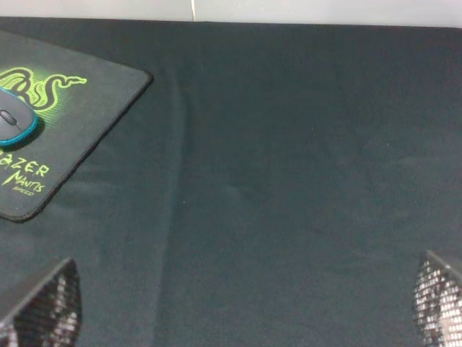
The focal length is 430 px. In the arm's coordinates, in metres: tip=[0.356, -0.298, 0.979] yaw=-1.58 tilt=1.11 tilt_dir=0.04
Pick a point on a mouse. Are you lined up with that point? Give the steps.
Mouse: at (15, 123)
Where the gripper would land if lowered straight down: below the image
Gap right in the image ≈ -0.253 m
Gap up in the image ≈ 0.298 m
Image right, in the arm's axes = (cos(yaw), sin(yaw)) = (cos(-1.58), sin(-1.58)) = (-0.009, -1.000)
Image up, in the arm's axes = (-sin(yaw), cos(yaw)) = (1.000, -0.009)
Move = gap right * image right + gap up * image up = -0.253 * (-0.009, -1.000) + 0.298 * (1.000, -0.009) = (0.300, 0.250) m
New position = tip + move = (0.356, -0.298) + (0.300, 0.250) = (0.656, -0.048) m
Distance to move = sqrt(0.300^2 + 0.250^2) = 0.391 m
Lined up (within 0.02 m)? 0.391 >= 0.02, so no
